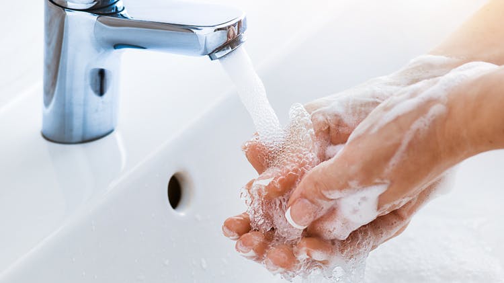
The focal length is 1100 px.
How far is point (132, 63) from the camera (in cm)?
81.1
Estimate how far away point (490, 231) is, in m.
0.85
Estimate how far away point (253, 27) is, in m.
0.87
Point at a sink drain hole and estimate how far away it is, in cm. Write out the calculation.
Pixel: (175, 191)
Edges: (174, 175), (175, 209)
Size in the image = sqrt((175 - 174)^2 + (209 - 175)^2) = 34 px
Physical size: about 2.3 cm
Depth = focal length * physical size / size in the image = 1100 * 2.3 / 34 = 74.4 cm
